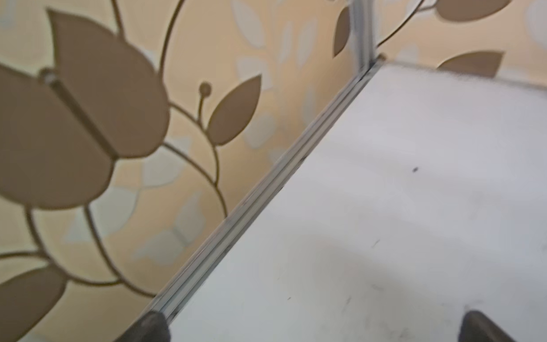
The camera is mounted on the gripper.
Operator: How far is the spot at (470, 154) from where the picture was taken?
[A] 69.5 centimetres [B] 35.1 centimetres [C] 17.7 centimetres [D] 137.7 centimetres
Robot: B
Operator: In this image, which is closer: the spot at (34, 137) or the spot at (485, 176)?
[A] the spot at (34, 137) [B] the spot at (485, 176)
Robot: A
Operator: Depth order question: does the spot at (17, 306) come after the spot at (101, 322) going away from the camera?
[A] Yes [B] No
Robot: B
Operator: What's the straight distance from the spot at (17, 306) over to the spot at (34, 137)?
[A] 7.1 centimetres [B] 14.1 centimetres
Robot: B
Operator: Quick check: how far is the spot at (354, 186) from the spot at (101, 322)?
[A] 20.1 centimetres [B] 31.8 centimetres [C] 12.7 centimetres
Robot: B
